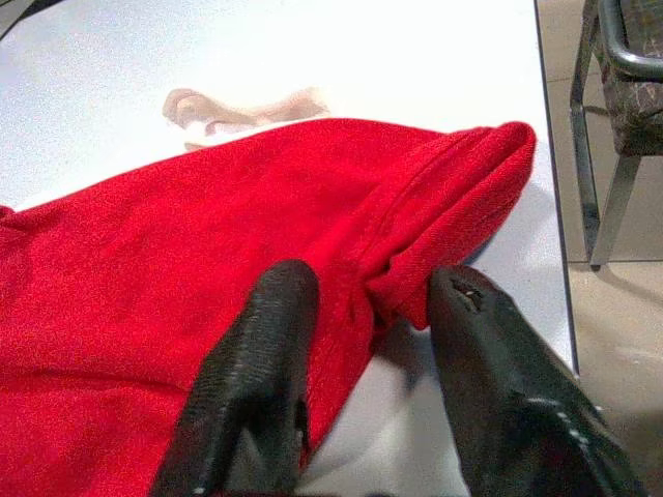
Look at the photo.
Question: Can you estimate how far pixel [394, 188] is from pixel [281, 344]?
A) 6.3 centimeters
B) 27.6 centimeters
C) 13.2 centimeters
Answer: A

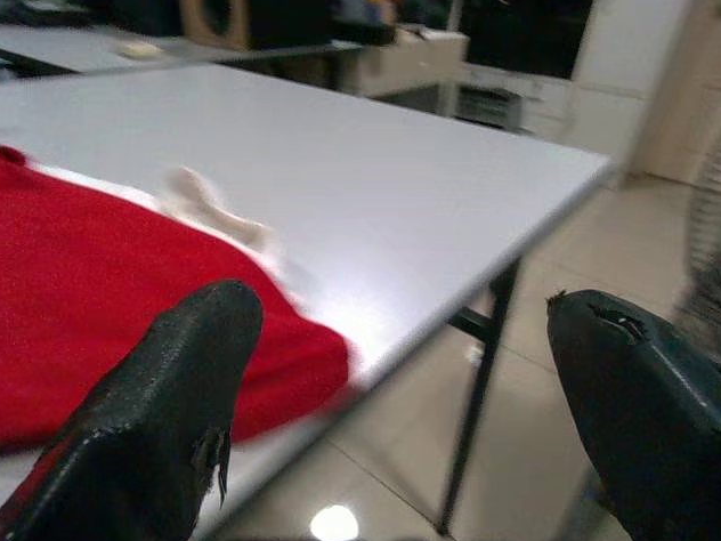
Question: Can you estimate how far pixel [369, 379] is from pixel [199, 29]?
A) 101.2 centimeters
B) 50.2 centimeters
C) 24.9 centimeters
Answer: A

